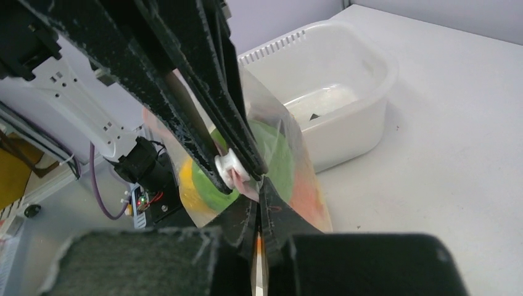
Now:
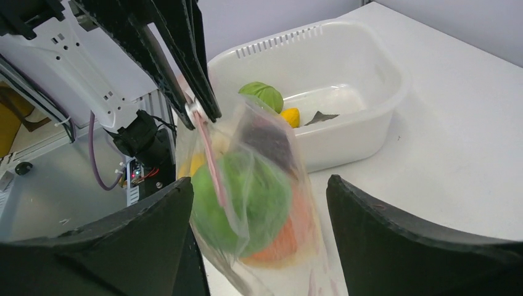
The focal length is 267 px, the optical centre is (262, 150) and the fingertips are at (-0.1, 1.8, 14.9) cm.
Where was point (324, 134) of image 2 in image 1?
[318, 130]
